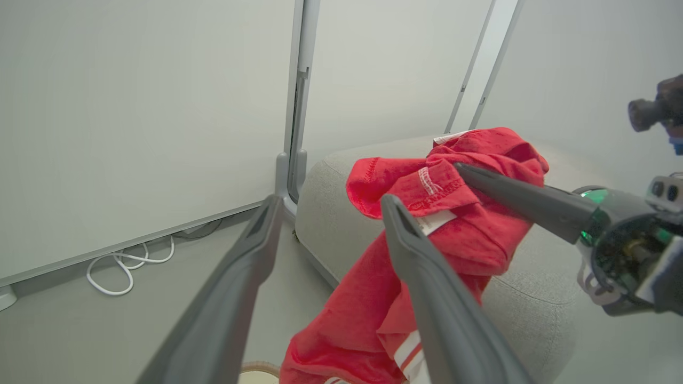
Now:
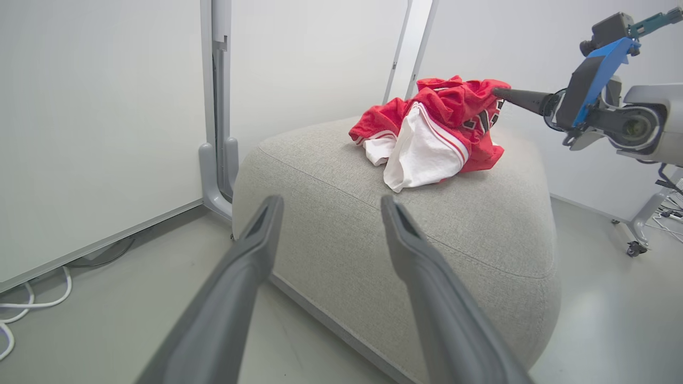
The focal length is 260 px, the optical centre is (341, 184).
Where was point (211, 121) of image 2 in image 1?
[289, 135]
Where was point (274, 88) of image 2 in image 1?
[342, 109]
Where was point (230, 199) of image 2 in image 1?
[296, 201]
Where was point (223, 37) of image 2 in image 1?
[305, 68]
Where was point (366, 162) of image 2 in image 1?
hidden
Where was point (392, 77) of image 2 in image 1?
[460, 99]
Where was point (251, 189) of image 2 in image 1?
[314, 194]
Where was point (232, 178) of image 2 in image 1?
[300, 183]
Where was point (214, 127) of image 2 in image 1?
[290, 140]
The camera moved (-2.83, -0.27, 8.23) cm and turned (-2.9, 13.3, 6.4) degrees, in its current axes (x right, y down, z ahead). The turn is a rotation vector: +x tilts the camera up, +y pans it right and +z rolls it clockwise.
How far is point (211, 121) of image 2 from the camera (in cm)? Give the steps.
Match in image 1: (289, 135)
Lens distortion: small
With the camera's turn undone = (289, 135) rotated by (2.9, -13.3, -6.4) degrees = (214, 127)
Parallax in y = 127 - 121 = 6 px, too small to triangulate
Depth by eye ~ 66.7 cm
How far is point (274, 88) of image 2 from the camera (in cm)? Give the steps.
Match in image 1: (342, 109)
Lens distortion: small
With the camera's turn undone = (342, 109) rotated by (2.9, -13.3, -6.4) degrees = (271, 96)
Parallax in y = 96 - 88 = 8 px, too small to triangulate
Depth by eye ~ 80.1 cm
